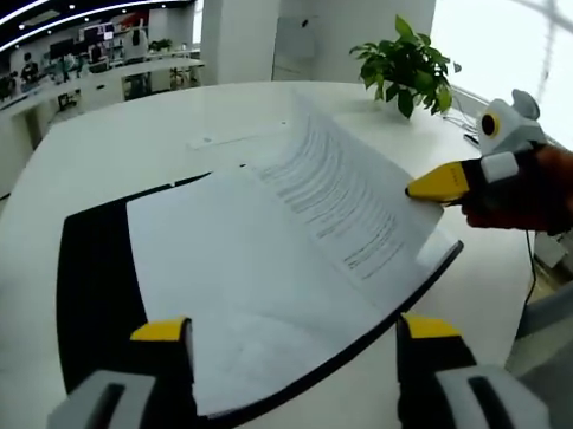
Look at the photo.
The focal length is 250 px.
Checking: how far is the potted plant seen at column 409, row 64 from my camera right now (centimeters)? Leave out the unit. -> 67
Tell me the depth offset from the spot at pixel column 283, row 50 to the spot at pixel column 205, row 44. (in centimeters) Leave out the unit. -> -66
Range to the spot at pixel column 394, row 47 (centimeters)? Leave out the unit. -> 67
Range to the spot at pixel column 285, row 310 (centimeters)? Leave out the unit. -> 21
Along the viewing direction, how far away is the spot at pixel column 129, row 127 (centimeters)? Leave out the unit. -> 54
